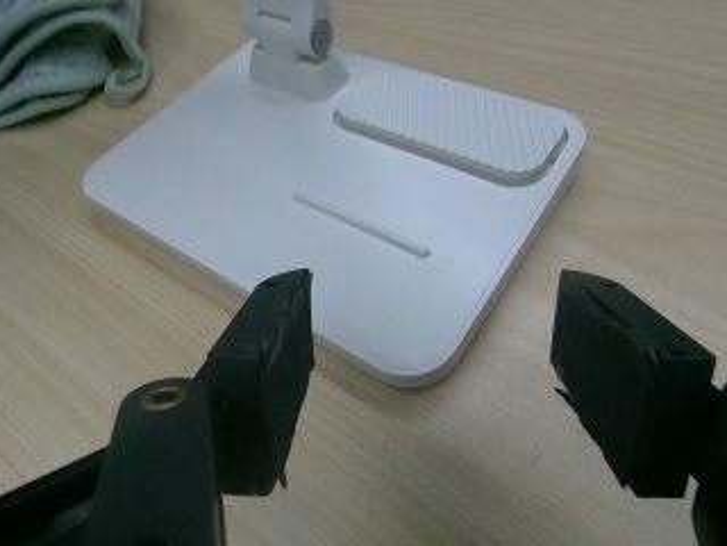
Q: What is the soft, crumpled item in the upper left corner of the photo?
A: A green cloth
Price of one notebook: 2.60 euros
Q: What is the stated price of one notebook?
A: 2.60 euros
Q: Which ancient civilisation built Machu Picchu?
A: The Inca civilisation
Q: Which is nearer in depth, pixel (628, 149) or pixel (105, 30)?
A: pixel (628, 149)
Q: The folded cloth at (12, 53) or pixel (362, 515), which one's closer?
A: pixel (362, 515)
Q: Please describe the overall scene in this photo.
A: A white, flat base with rounded corners rests on a light wood-grain surface, with a hinged white part rising from its far edge and a ridged panel set beside it. A crumpled, muted green fabric lies in the upper left corner. Two black gripper fingers extend into view from the bottom of the image.
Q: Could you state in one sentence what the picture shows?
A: The picture shows a white, flat base with a hinged upright part on a wooden surface, viewed between two dark gripper fingers, with a greenish fabric in the corner.
Q: I'd like the distance from the camera to pixel (541, 353).
A: 14.3 cm
Q: Please report the distance between the lens and pixel (369, 399).
A: 14.3 cm
